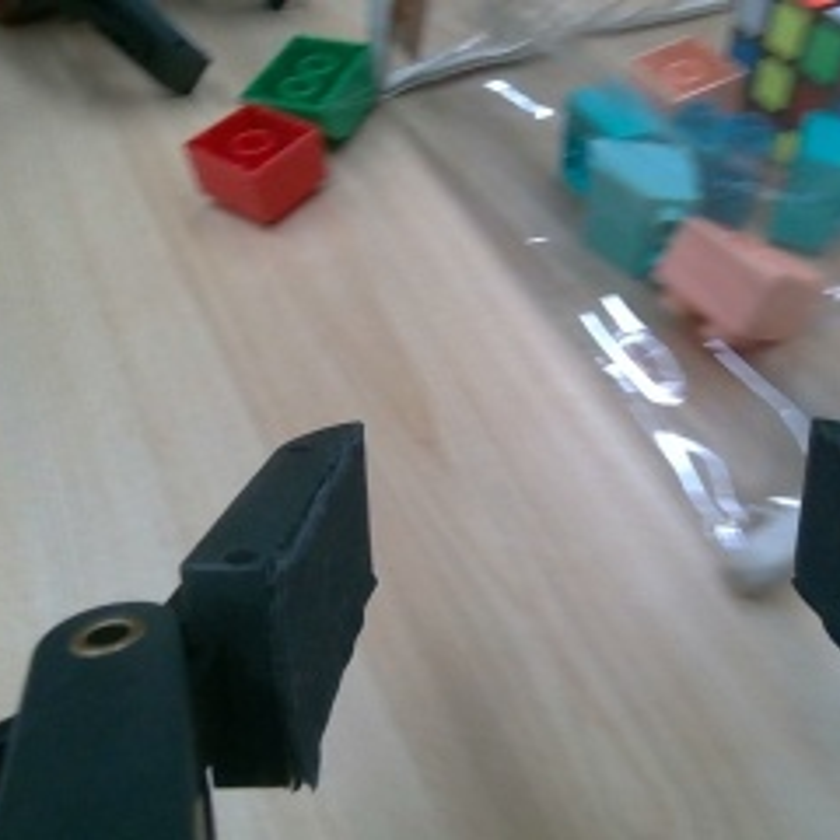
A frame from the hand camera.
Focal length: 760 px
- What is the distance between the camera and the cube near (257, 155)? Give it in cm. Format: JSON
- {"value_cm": 24.6}
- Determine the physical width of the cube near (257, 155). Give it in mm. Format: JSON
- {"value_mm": 40}
